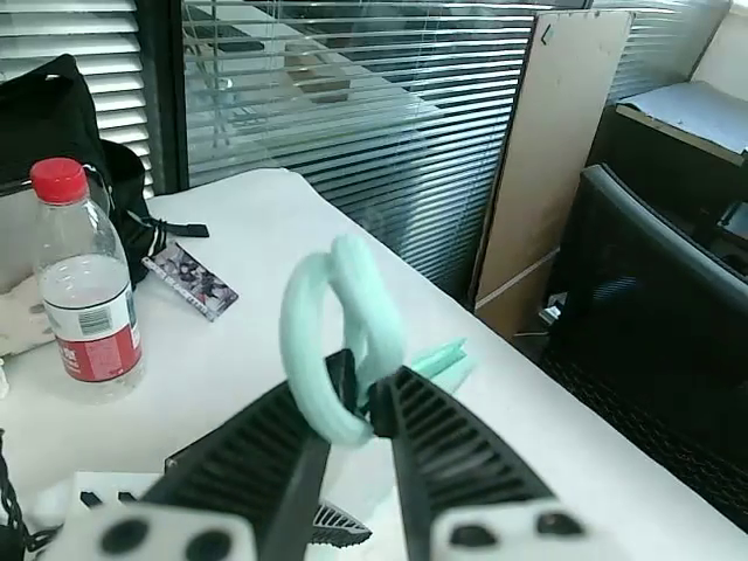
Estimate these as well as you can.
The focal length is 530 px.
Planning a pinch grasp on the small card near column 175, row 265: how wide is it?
That'd be about 1.5 in.

